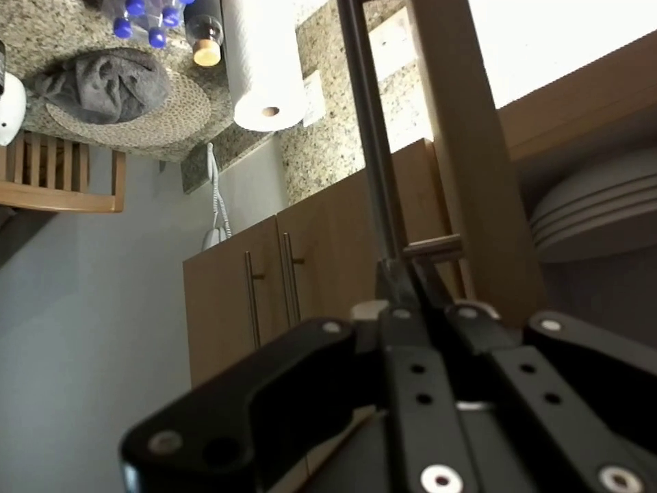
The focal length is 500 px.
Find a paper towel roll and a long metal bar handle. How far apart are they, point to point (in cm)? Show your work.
Paper towel roll: pixel (264, 70), depth ≈ 97.8 cm
Long metal bar handle: pixel (252, 276), depth ≈ 75.2 cm
Difference in the image plane ≈ 38.7 cm
Depth difference = 97.8 − 75.2 = 22.6 cm
Total distance = √(difference in the image plane² + depth difference²) = √(38.7² + 22.6²) = 44.8 cm
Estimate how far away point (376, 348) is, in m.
0.106
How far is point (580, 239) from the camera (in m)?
0.533
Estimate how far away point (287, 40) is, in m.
1.026
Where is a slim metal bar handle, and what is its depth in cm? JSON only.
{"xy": [291, 262], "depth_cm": 69.3}
